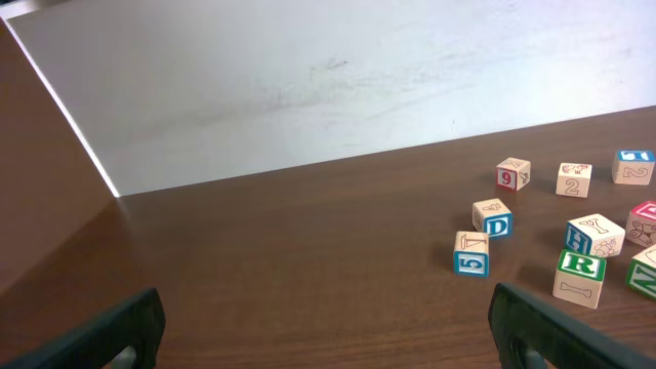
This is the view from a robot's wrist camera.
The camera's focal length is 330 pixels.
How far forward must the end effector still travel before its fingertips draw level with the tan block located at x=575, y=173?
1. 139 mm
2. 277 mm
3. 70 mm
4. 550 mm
2
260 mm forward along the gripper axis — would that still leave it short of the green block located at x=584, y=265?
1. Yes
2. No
2
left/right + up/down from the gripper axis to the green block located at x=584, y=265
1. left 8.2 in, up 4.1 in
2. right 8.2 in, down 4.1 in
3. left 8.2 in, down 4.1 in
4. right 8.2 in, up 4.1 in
2
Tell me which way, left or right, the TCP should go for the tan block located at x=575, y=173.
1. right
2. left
1
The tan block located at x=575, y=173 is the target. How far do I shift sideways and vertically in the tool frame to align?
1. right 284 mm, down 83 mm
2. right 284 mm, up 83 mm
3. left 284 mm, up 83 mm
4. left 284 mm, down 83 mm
1
